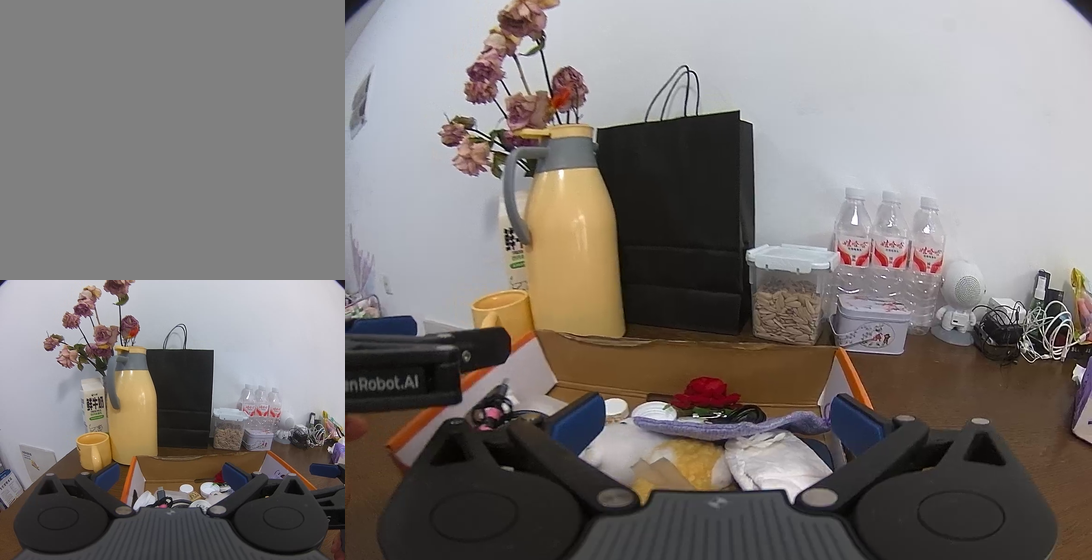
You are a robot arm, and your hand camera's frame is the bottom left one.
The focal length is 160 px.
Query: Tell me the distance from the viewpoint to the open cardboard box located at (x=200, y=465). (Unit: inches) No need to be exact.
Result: around 14 inches
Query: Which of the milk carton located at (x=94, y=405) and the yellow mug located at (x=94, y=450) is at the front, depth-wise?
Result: the yellow mug
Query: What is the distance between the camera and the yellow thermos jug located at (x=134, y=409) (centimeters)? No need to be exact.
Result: around 39 centimeters
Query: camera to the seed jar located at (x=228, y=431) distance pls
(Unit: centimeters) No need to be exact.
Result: around 51 centimeters
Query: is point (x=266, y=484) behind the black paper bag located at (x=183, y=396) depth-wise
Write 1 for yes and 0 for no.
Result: 0
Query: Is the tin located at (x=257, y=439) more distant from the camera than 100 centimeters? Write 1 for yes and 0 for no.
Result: 0
